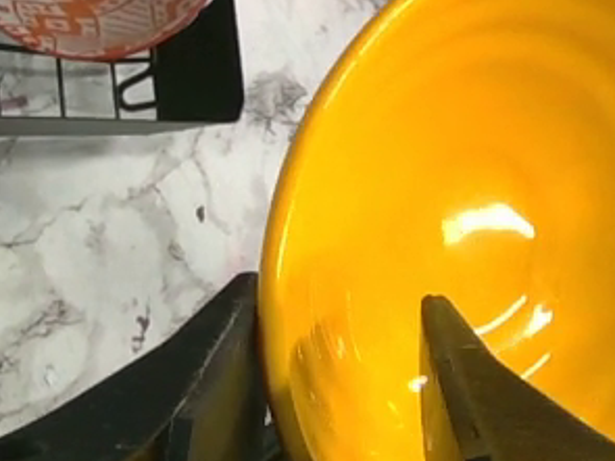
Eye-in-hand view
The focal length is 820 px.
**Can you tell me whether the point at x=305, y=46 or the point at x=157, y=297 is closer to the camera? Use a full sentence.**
Of the point at x=305, y=46 and the point at x=157, y=297, the shallower in depth is the point at x=157, y=297.

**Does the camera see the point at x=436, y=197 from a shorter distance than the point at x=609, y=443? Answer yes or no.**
No

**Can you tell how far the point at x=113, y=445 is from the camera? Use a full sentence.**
The distance between the lens and the point at x=113, y=445 is 8.1 cm.

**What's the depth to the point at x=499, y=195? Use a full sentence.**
The distance from the camera to the point at x=499, y=195 is 18.4 cm.

